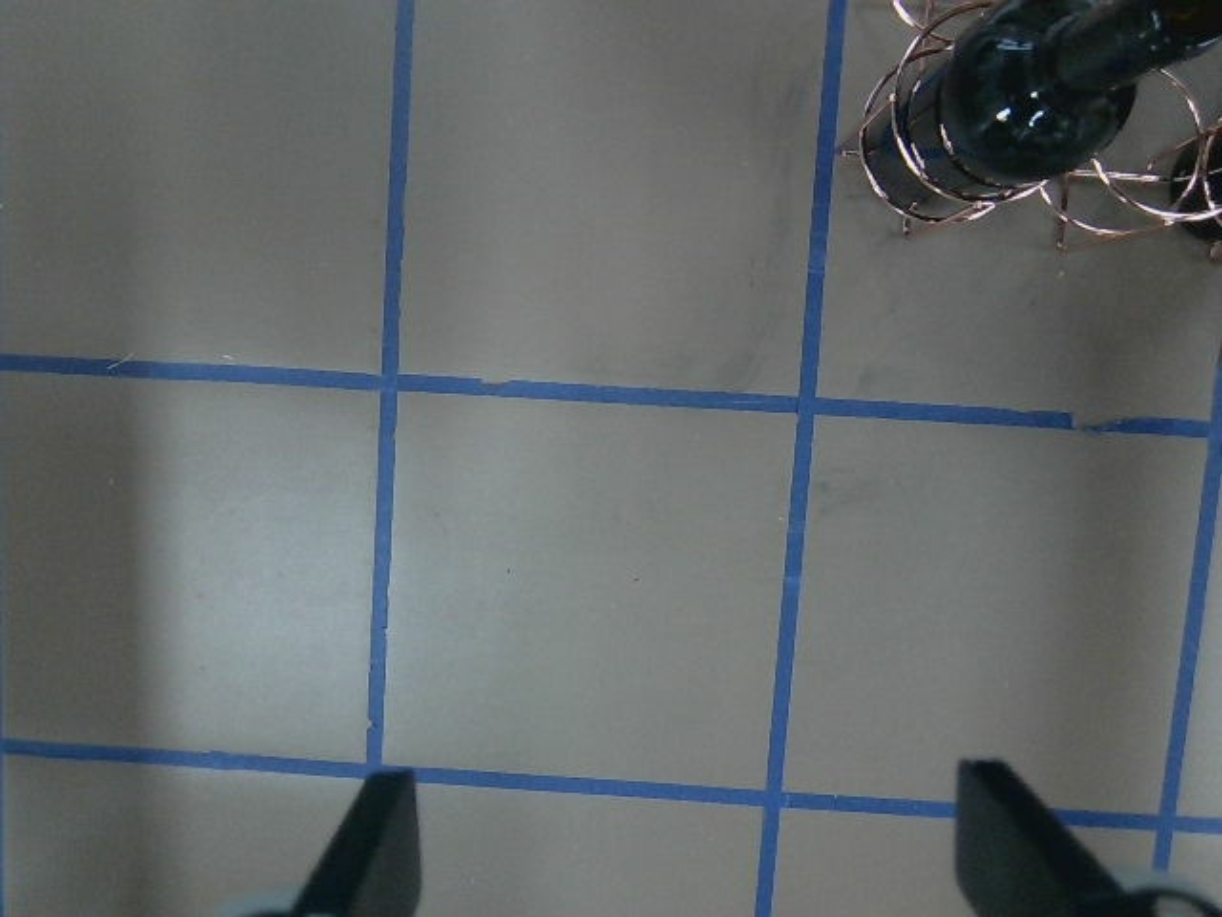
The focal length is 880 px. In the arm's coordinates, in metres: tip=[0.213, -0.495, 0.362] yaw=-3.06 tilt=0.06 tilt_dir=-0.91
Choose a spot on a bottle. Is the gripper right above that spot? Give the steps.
Bottle: pixel (1033, 90)
Going straight down, the gripper lands at: (659, 531)
Gap right in the picture ≈ 0.138 m
Gap up in the picture ≈ 0.184 m
Picture right, in the arm's axes = (cos(yaw), sin(yaw)) = (cos(-3.06), sin(-3.06)) = (-0.997, -0.082)
Picture up, in the arm's axes = (-sin(yaw), cos(yaw)) = (0.082, -0.997)
Move = gap right · picture right + gap up · picture up = 0.138 · (-0.997, -0.082) + 0.184 · (0.082, -0.997) = (-0.122, -0.195) m
Target = tip + move = (0.213, -0.495) + (-0.122, -0.195) = (0.091, -0.690) m
Distance to move = √((-0.122)² + (-0.195)²) = 0.230 m
Lined up (within 0.02 m)? 0.230 ≥ 0.02, so no
